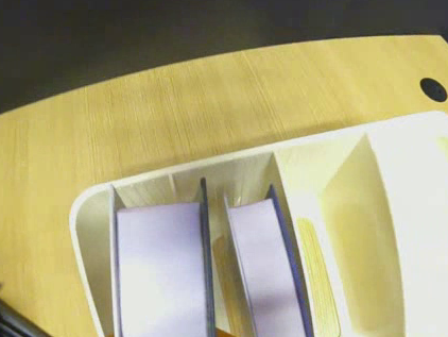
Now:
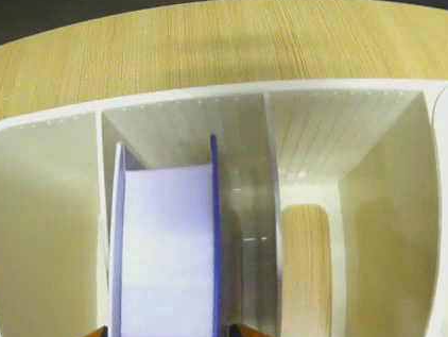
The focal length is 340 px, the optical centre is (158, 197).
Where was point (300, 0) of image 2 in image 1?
[260, 53]
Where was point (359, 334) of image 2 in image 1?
[357, 306]
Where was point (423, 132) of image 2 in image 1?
[371, 159]
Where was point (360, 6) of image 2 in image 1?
[308, 50]
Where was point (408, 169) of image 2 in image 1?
[365, 180]
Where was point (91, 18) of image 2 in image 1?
[89, 86]
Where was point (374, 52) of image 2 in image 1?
[324, 89]
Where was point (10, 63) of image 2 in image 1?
[18, 130]
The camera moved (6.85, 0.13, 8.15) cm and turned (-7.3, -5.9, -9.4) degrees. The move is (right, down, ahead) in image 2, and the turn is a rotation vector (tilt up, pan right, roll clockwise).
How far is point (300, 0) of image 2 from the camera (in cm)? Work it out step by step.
In image 1: (260, 53)
Lens distortion: too large to triangulate
Depth by eye: about 32.5 cm
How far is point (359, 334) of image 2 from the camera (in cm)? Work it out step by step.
In image 1: (357, 306)
Lens distortion: too large to triangulate
Depth by eye: about 22.1 cm
